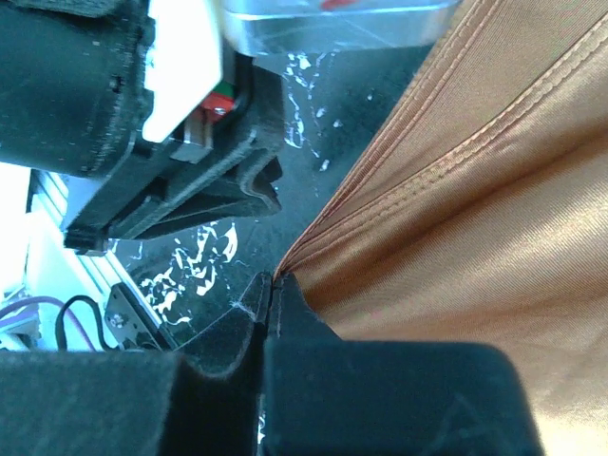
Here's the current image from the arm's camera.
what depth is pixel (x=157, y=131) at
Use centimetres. 8.9 centimetres
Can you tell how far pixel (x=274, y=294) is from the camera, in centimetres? 11.7 centimetres
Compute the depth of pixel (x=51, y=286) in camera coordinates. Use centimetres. 54.3 centimetres
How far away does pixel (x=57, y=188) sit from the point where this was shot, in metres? 0.463 metres
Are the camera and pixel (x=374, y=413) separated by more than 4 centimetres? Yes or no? no
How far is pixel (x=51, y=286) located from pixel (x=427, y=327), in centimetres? 53.5 centimetres
